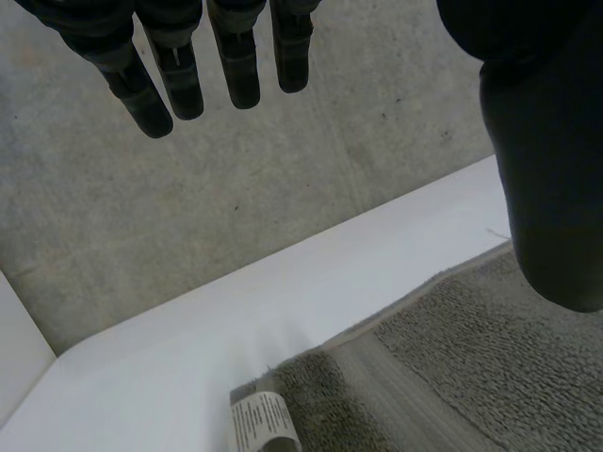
From where the picture was taken, pixel <66, 81> is about 53.3 cm away.
The distance between the lens and pixel <364, 224> is 62.6 cm.
From the look of it, pixel <486, 182> is 60.2 cm from the camera.
